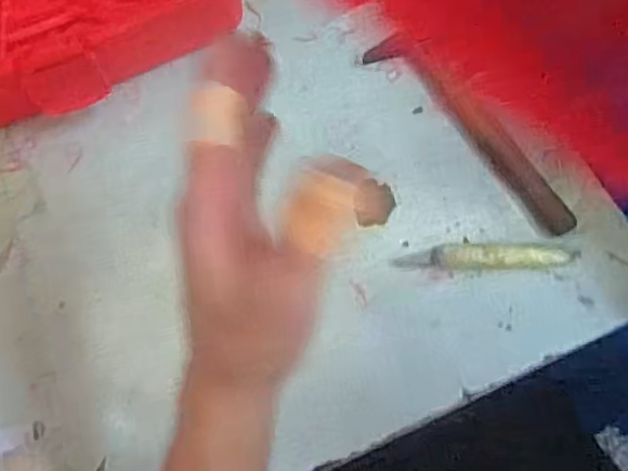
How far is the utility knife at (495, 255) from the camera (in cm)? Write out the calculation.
Edges: (395, 258), (575, 256)
Actual size parallel to the image plane ≈ 14.2 cm
Size in pixels = √((575 - 395)² + (258 - 256)²) = 180 px
Focal length ≈ 610 px
Depth = focal length · actual size / size in pixels = 610 · 14.2 / 180 = 48.1 cm
